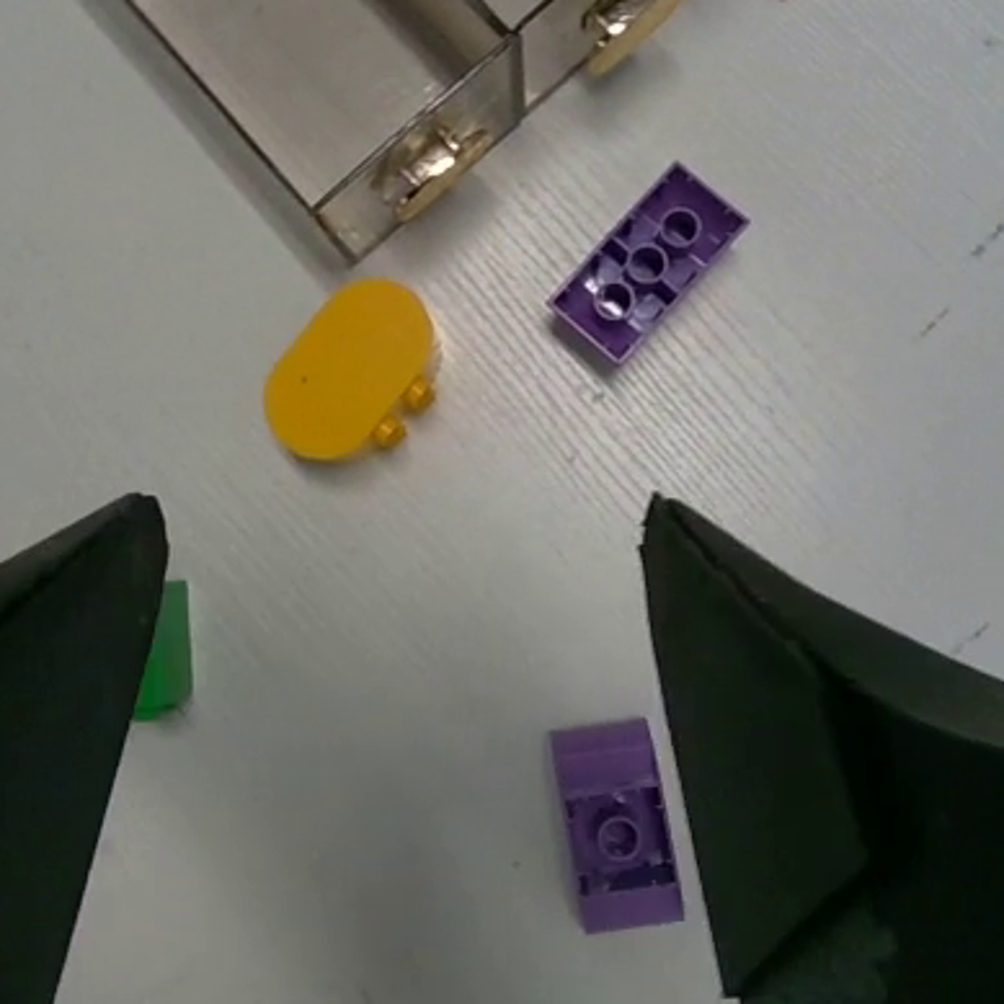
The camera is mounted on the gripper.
(1) The gripper's maximum opening is 1.4 cm. Is the purple lego @ (682,225) narrow enough to go between the fingers?
Solution: No.
(2) Tell me which way the purple lego @ (682,225) should move sideways to be centred in the frame.
Solution: Left.
